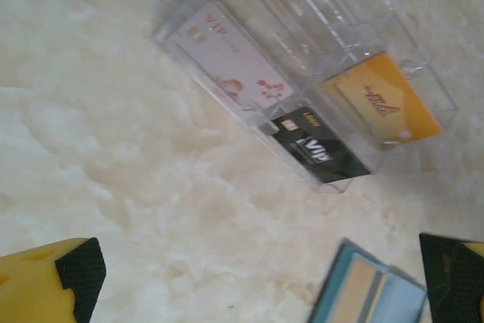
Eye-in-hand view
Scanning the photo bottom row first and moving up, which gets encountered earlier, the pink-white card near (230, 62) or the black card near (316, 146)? the black card
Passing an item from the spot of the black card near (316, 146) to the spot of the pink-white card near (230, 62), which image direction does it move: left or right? left
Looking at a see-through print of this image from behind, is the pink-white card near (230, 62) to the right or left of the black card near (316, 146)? right
